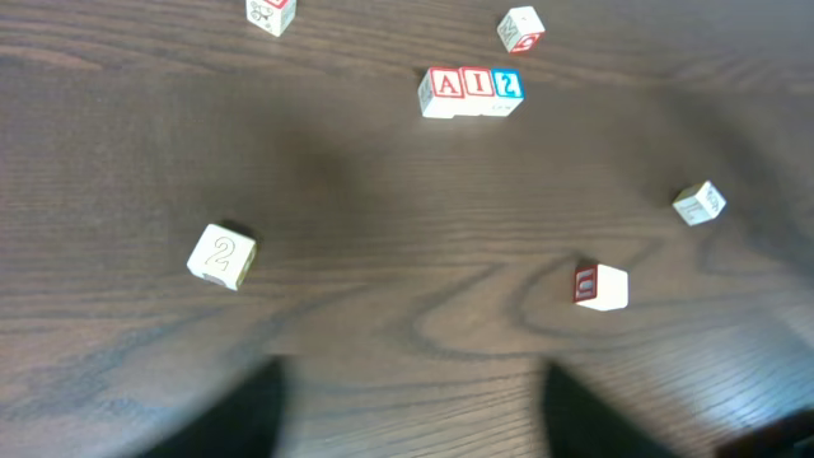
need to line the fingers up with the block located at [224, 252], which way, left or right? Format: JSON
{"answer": "left"}
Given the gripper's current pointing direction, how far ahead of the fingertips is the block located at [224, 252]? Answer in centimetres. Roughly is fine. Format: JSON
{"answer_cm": 15}
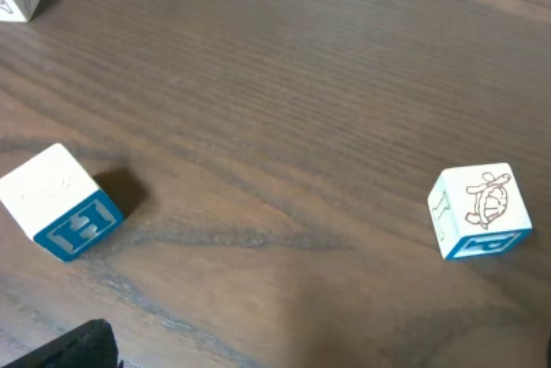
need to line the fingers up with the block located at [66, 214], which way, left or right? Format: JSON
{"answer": "left"}
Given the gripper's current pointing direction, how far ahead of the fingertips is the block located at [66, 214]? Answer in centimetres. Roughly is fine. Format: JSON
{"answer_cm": 8}
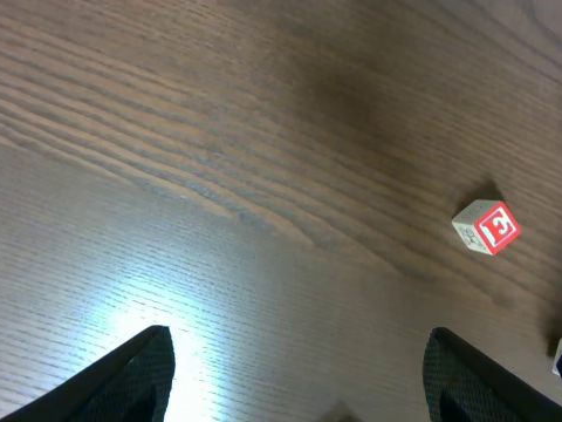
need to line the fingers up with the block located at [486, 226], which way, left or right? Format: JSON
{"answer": "right"}
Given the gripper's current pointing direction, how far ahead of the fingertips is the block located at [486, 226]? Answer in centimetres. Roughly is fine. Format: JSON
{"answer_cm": 18}
